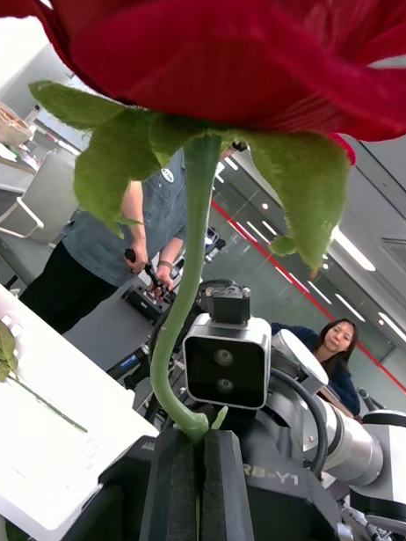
> How far is the spot at <380, 467> from me, looking through this camera? In centimetres, please. Round it. Don't use digits.
Thirty-eight centimetres
> how far away is the spot at <90, 320> from the camera in this shot
In centimetres, please. Round it. Don't use digits.
Three hundred thirty centimetres
> Which is at a greater distance from the camera, the spot at <8, 31> or the spot at <70, 288>?
The spot at <8, 31>
> How do the spot at <290, 494> and the spot at <111, 260> compare, which is closer to the camera?
The spot at <290, 494>
> At what distance from the camera does the spot at <355, 464> appear? In centimetres, please. Round it. Don't use digits.
Thirty-six centimetres
> Straight-line distance, the spot at <90, 320> to the spot at <355, 464>? In centimetres, please. Round it. Don't use digits.
Three hundred twenty centimetres
> Tell me the distance between the spot at <8, 31> and the spot at <290, 494>. In centimetres, please. Round it. Don't use digits.
Three hundred thirty-seven centimetres
